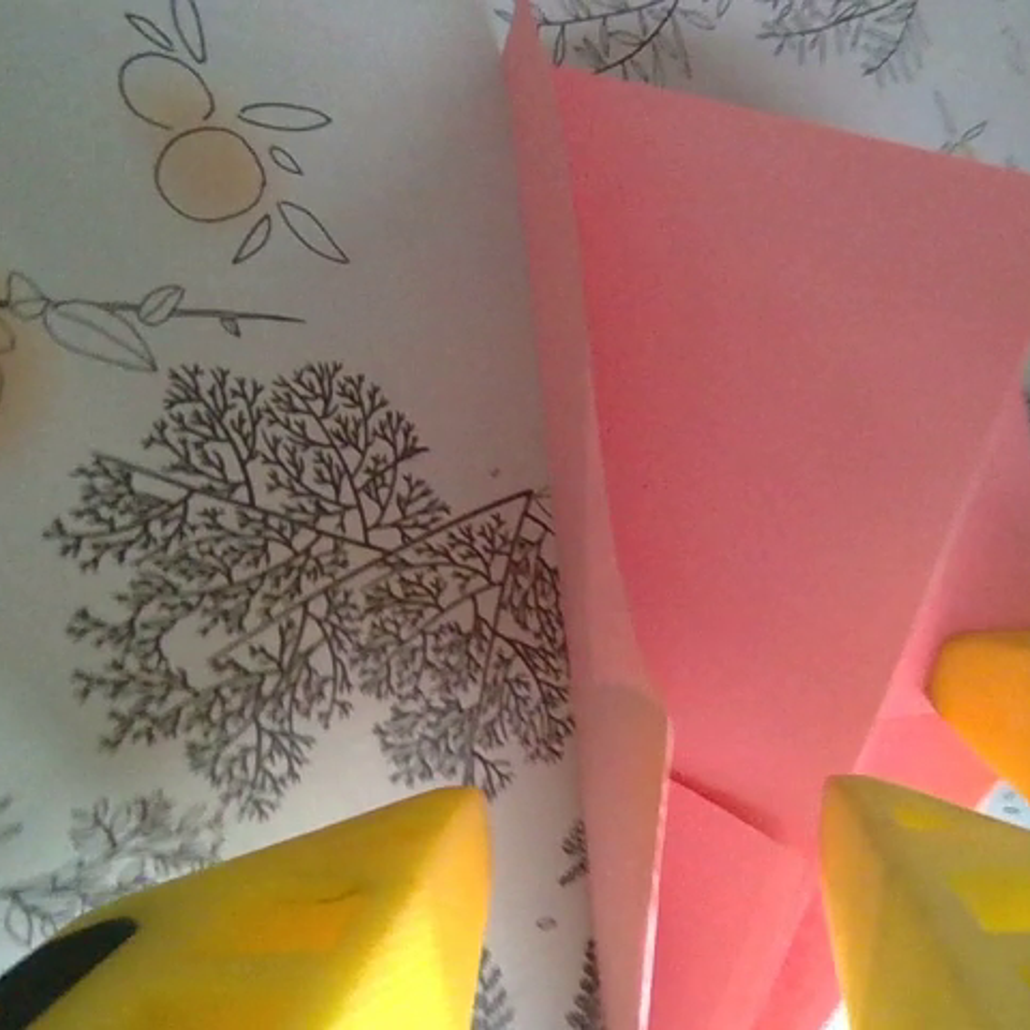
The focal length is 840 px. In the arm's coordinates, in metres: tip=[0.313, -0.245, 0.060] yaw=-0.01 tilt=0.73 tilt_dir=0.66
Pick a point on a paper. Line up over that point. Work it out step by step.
Paper: pixel (812, 320)
Where the gripper would land: (494, 735)
Error right in the picture ≈ 0.028 m
Error up in the picture ≈ 0.059 m
Picture right, in the arm's axes = (cos(yaw), sin(yaw)) = (cos(-0.01), sin(-0.01)) = (1.000, -0.010)
Picture up, in the arm's axes = (-sin(yaw), cos(yaw)) = (0.010, 1.000)
Move = error right × picture right + error up × picture up = 0.028 × (1.000, -0.010) + 0.059 × (0.010, 1.000) = (0.029, 0.059) m
New position = tip + move = (0.313, -0.245) + (0.029, 0.059) = (0.342, -0.186) m
Distance to move = √(0.029² + 0.059²) = 0.066 m
Lined up before moving (within 0.02 m)? 0.066 ≥ 0.02, so no
